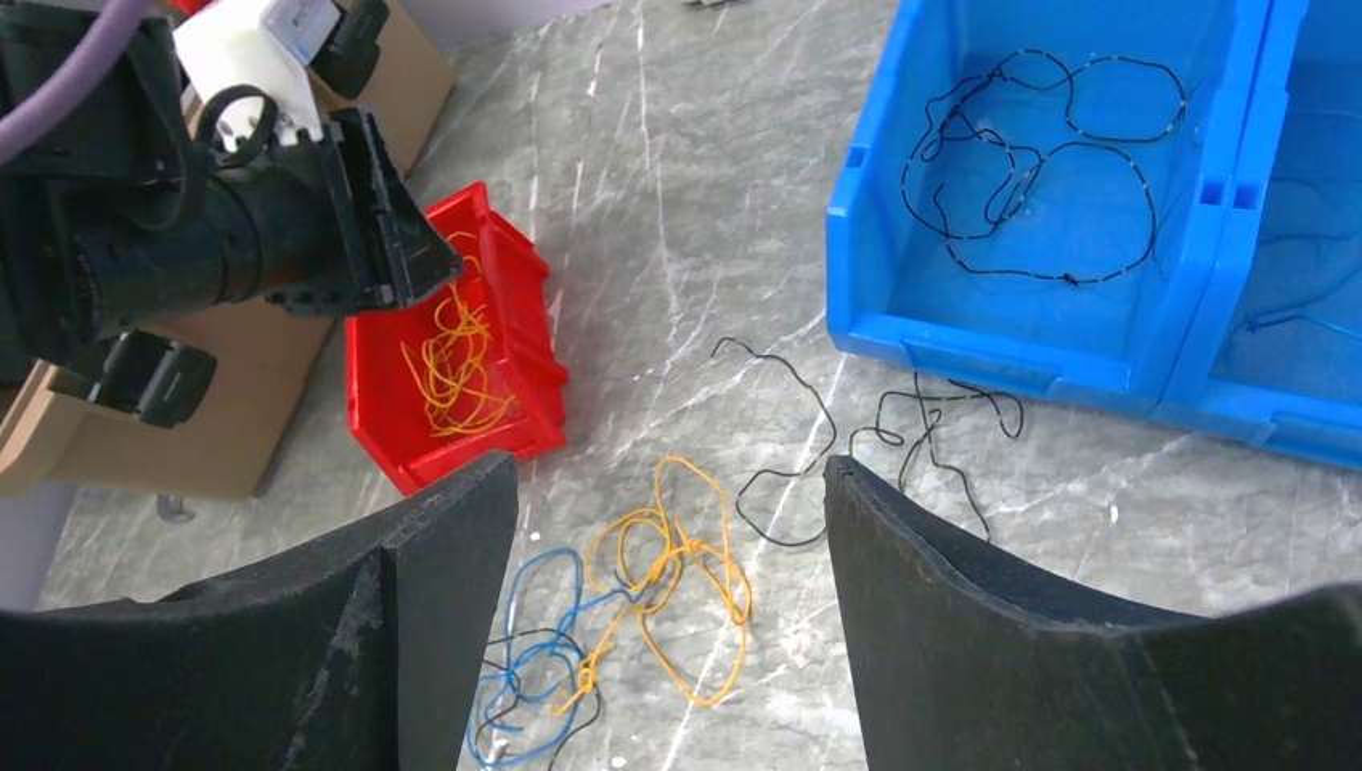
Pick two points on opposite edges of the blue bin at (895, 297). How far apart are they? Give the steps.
Physical size: about 15.0 cm
Edge pixels: (851, 144), (1224, 211)
Size in the image = sqrt((1224 - 851)^2 + (211 - 144)^2) = 379 px
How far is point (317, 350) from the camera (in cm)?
56.8
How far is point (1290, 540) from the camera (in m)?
0.309
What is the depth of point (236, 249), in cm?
29.2
